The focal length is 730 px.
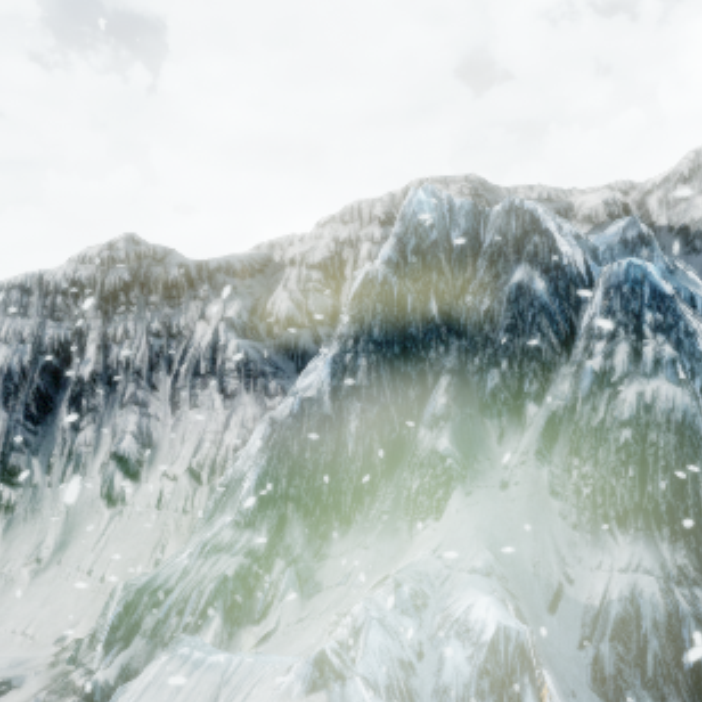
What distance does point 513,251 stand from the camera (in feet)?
33.5

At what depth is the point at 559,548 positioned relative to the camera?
672 centimetres

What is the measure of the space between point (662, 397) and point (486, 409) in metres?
1.90

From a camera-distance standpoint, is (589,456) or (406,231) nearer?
(589,456)

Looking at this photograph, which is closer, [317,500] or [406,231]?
[317,500]

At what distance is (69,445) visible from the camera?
37.0 feet

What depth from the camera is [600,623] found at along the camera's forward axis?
5918mm

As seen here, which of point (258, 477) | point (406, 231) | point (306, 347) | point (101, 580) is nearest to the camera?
point (258, 477)

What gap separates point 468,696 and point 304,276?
9.40 m

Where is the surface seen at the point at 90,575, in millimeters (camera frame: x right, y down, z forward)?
(-3426, 2951, 9518)

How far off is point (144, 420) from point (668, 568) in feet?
25.7

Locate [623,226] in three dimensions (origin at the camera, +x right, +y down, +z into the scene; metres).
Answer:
(4.11, -1.87, 11.06)

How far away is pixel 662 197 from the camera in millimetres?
12571

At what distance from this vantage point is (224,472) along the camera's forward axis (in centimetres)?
942

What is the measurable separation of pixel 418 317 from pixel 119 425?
508 centimetres

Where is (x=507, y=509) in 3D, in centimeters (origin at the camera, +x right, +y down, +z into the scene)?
(153, 157, 719)

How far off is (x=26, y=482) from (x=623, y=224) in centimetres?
980

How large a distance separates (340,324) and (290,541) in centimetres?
320

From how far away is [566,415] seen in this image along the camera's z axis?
8.14 metres

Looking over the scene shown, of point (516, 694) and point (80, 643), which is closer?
point (516, 694)

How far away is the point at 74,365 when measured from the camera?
12048 mm

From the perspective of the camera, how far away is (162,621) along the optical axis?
7.15m

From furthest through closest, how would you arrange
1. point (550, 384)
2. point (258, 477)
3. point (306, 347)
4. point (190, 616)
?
point (306, 347) → point (550, 384) → point (258, 477) → point (190, 616)
